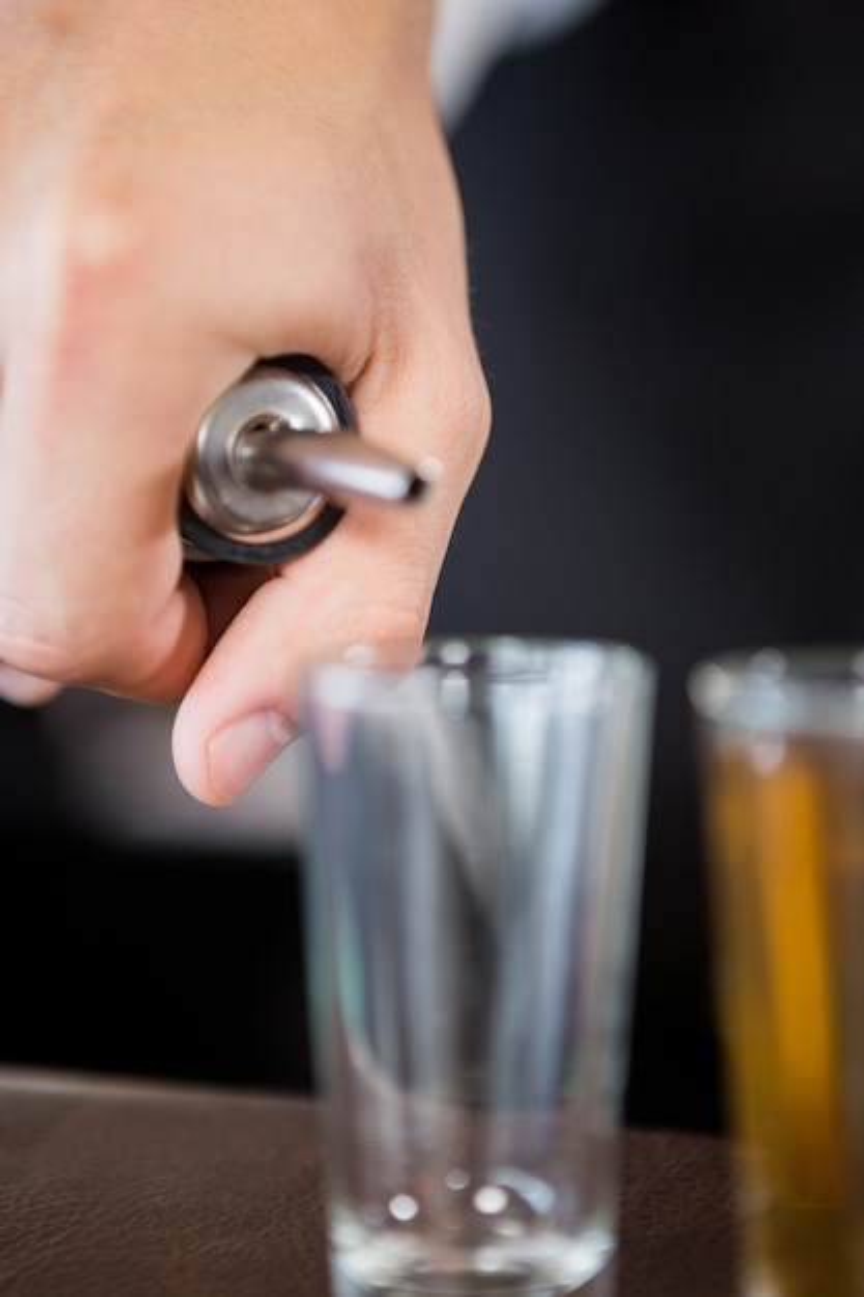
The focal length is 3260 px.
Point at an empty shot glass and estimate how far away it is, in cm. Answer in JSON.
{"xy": [473, 960], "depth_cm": 37.8}
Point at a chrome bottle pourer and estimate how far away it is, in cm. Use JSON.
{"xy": [282, 467], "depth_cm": 44.8}
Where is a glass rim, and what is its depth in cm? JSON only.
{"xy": [485, 649], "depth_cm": 40.6}
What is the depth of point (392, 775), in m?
0.38
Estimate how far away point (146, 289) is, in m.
0.45
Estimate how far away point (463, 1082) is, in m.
0.38
